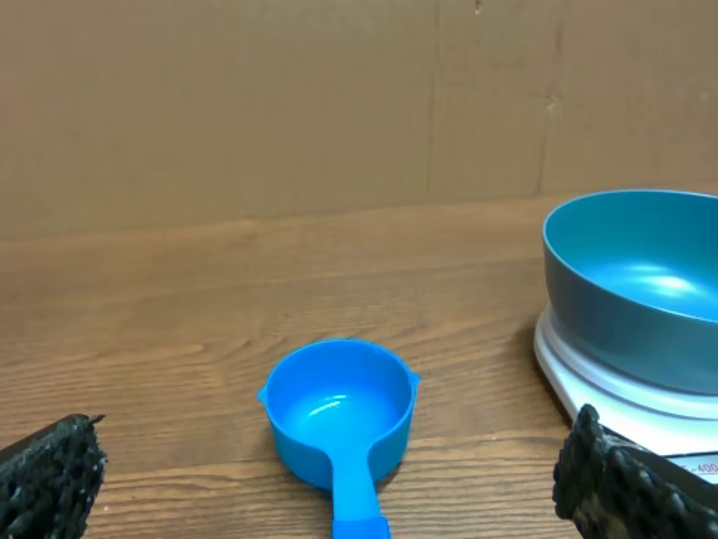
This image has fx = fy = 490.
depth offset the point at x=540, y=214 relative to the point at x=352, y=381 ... 26.5 cm
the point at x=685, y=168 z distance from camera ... 65.7 cm
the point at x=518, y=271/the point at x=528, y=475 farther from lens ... the point at x=518, y=271
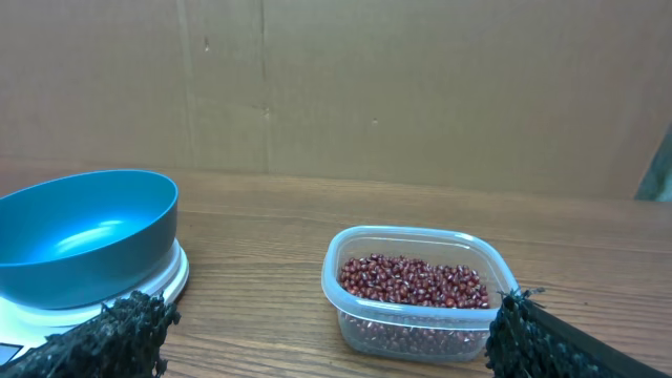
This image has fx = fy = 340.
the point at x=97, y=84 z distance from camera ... 61.2 cm
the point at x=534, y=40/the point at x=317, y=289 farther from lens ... the point at x=534, y=40
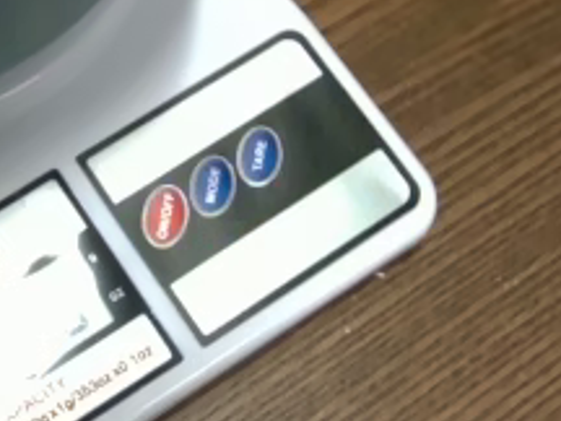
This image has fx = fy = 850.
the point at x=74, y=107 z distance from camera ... 20.8 cm
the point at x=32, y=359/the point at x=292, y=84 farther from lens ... the point at x=292, y=84
